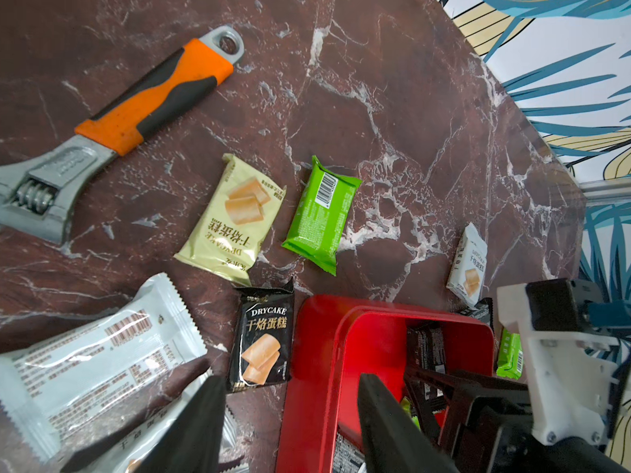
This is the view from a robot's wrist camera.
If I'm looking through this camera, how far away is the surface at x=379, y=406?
Roughly 0.077 meters.
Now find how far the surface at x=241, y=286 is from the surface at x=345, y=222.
That's roughly 0.109 meters.
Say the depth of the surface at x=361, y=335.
The camera is 0.253 meters from the surface at x=361, y=335.
